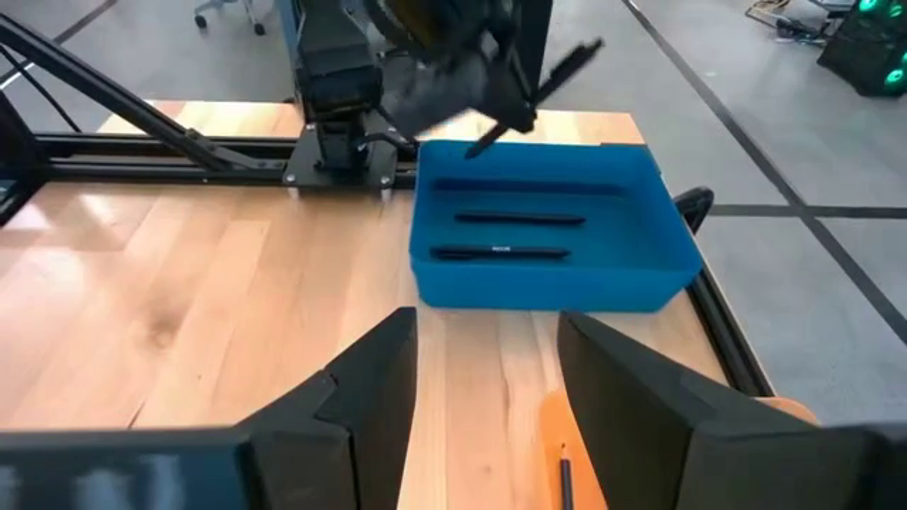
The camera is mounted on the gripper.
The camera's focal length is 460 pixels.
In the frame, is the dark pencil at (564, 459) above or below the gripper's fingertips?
below
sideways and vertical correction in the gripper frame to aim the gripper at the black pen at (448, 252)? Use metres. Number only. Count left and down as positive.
(0.016, 0.113)
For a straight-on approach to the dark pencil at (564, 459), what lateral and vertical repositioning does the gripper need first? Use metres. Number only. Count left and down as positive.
(-0.071, 0.208)
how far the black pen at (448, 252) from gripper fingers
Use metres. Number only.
0.368
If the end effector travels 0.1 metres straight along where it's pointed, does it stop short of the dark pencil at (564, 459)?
yes
